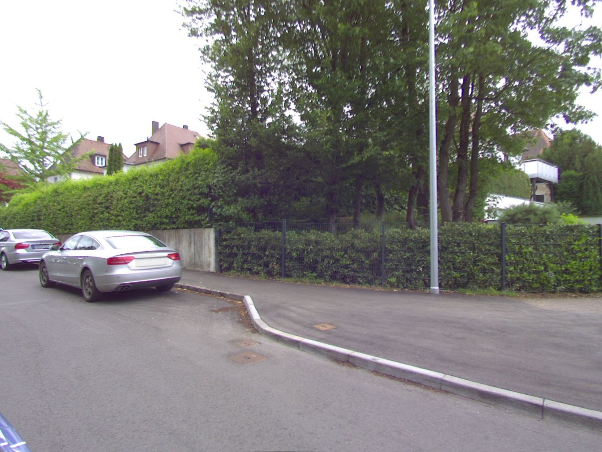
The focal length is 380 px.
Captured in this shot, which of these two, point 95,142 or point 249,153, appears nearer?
point 249,153

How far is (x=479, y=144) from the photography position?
14620mm

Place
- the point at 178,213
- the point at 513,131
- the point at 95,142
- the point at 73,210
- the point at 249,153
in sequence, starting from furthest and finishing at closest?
the point at 95,142
the point at 73,210
the point at 513,131
the point at 249,153
the point at 178,213

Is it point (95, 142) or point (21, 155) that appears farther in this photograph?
point (95, 142)

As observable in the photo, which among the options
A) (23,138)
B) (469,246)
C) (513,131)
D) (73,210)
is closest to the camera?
(469,246)

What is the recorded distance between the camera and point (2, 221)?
27.3m

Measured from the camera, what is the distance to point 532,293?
8273mm

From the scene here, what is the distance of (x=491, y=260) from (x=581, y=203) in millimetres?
29706

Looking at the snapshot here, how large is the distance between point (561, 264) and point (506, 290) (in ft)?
4.94

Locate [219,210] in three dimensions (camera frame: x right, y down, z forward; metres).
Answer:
(-2.34, -0.44, 10.63)

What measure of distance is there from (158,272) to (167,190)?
5702mm

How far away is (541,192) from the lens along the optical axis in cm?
4218

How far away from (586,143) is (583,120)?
2830 cm

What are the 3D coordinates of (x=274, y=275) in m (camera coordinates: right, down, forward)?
(-0.70, 1.24, 9.66)

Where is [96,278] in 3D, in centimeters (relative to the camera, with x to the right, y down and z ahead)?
(-388, 96, 695)

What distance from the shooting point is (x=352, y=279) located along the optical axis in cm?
913

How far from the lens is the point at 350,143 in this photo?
385 inches

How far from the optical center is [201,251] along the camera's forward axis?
36.6 feet

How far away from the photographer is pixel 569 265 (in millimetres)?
8404

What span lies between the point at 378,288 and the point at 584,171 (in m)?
32.4

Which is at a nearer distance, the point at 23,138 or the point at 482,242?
the point at 482,242

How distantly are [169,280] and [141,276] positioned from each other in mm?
649

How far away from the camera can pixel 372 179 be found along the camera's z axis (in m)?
12.1
